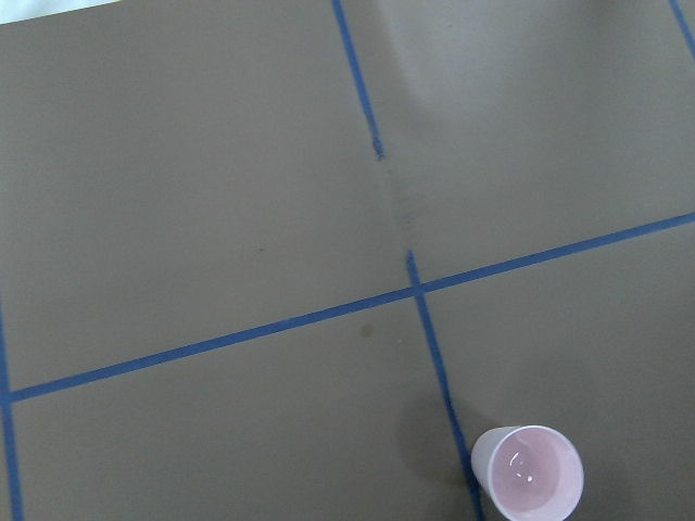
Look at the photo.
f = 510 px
Input: Who's closer to the camera, the spot at (x=19, y=314) or the spot at (x=371, y=46)?
Output: The spot at (x=19, y=314)
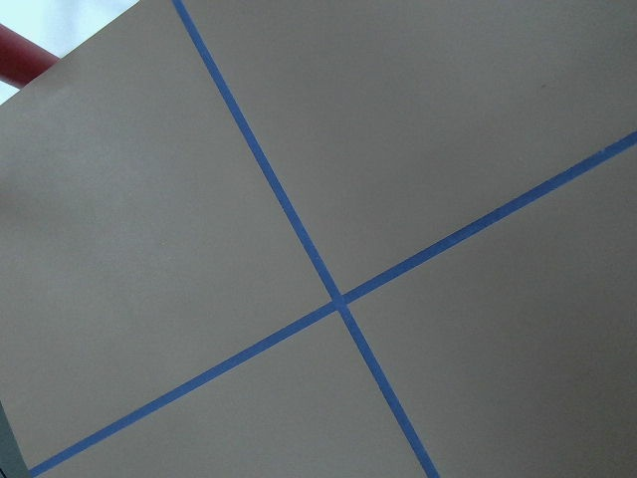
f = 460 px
Input: Who's closer to the camera, the spot at (x=142, y=21) or the spot at (x=407, y=174)?
Output: The spot at (x=407, y=174)
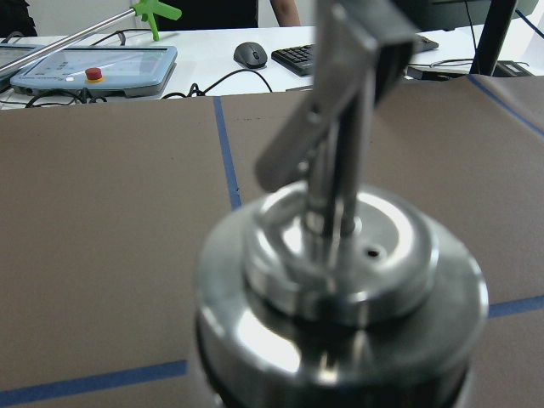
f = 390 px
Input: Who's closer to the camera, the spot at (x=340, y=223) or the spot at (x=182, y=319)?
Output: The spot at (x=340, y=223)
